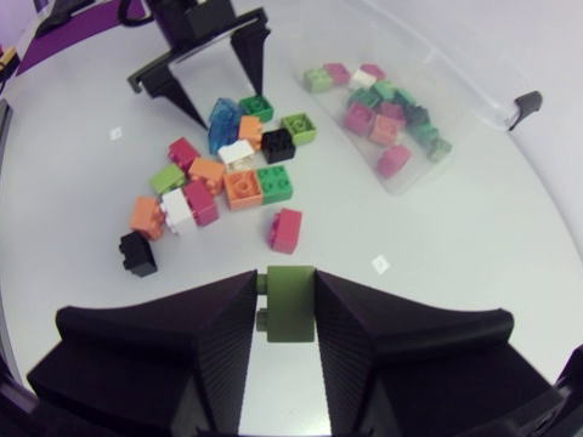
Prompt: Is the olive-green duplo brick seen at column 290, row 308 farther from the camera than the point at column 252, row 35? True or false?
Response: false

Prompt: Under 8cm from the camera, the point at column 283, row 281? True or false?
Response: false

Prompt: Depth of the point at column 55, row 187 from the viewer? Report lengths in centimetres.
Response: 24.4

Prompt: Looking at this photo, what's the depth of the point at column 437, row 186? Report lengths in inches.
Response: 12.9

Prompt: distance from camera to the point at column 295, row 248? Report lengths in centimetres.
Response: 26.4

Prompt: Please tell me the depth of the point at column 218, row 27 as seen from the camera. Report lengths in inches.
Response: 6.9

